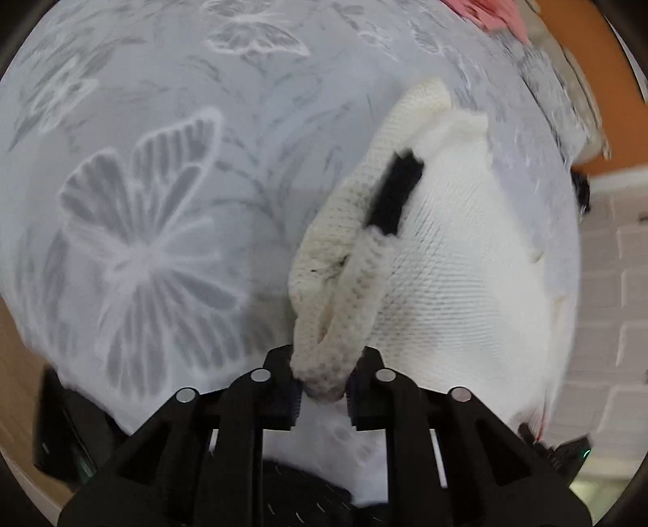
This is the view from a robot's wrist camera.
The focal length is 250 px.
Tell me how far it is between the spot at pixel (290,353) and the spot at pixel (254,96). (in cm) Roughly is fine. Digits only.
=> 14
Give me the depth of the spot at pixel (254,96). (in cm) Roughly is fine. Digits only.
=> 12
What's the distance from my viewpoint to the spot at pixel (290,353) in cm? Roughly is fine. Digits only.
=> 9
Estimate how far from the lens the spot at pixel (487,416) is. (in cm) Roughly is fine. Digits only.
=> 5
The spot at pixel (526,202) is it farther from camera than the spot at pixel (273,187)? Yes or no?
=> yes
